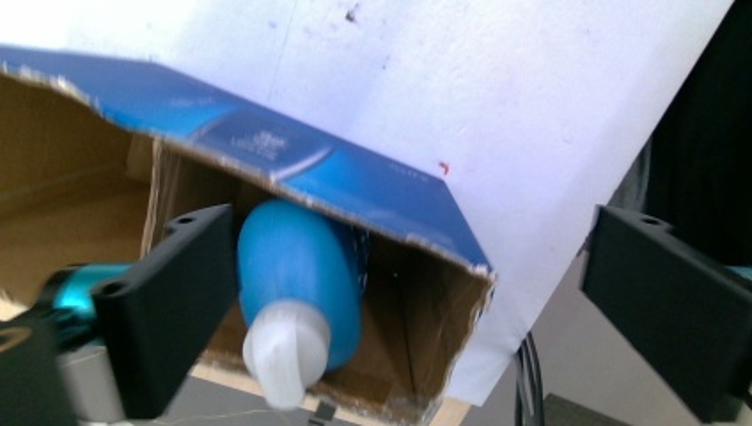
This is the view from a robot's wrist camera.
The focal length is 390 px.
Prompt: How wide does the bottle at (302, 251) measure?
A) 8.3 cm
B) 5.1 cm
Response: B

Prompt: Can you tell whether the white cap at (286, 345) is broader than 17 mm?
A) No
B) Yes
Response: B

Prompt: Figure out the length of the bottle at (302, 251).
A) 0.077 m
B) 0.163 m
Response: A

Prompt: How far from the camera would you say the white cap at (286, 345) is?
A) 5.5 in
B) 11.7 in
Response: A

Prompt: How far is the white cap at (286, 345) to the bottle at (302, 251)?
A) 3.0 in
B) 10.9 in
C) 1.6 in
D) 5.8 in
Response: C

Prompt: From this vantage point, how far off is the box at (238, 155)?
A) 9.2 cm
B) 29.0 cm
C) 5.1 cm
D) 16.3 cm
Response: D

